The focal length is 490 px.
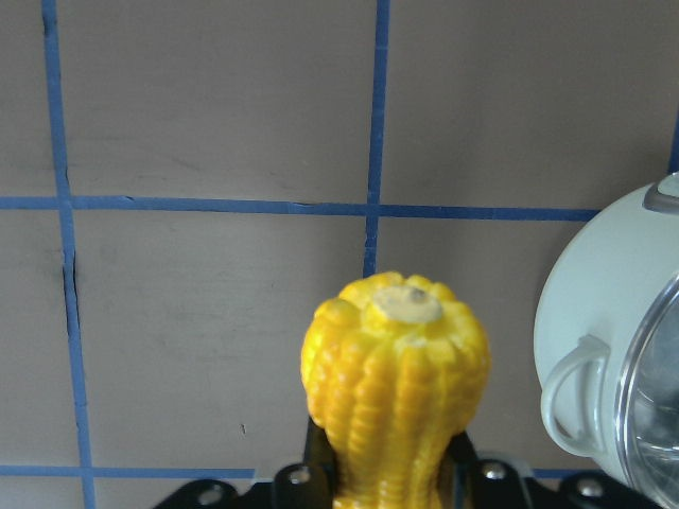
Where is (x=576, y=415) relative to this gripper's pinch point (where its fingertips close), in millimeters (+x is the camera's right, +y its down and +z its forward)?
(142, 48, 163)

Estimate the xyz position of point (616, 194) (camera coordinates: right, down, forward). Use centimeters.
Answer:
(22.0, -4.8, 39.5)

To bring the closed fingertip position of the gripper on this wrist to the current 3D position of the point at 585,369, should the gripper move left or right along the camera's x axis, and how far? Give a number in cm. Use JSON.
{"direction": "right", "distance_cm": 14.0}

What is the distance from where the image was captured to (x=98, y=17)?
0.354 meters

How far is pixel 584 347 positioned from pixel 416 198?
0.162 metres

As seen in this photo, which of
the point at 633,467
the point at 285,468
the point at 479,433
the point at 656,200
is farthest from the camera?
the point at 479,433

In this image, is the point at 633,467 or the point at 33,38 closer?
the point at 633,467

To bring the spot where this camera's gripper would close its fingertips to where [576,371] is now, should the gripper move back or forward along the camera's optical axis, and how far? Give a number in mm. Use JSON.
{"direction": "forward", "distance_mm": 157}

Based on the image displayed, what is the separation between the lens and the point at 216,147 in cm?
37.6

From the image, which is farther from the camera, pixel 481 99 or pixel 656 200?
pixel 481 99

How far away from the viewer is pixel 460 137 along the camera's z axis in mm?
382

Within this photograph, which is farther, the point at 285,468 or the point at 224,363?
the point at 224,363

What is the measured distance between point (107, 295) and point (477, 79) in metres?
0.338

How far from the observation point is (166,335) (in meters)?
0.406

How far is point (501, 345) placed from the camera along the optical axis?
0.420m

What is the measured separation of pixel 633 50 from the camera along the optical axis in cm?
37.3

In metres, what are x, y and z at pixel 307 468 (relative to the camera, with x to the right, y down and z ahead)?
(-0.009, 0.050, 0.115)

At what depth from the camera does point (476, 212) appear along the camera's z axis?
39.4cm

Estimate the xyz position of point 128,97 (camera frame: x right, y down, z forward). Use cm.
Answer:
(-16.1, -11.7, 36.6)

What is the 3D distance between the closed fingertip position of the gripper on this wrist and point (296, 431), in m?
0.291

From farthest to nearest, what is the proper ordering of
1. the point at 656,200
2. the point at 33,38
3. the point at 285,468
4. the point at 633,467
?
the point at 33,38
the point at 656,200
the point at 633,467
the point at 285,468

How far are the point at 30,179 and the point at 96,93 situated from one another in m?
0.085

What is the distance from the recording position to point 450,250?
40.0cm

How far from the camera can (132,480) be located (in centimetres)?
43.4

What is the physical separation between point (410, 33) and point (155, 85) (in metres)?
0.193

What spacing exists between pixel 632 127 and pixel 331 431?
0.377 m

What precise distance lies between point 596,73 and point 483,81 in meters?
0.088
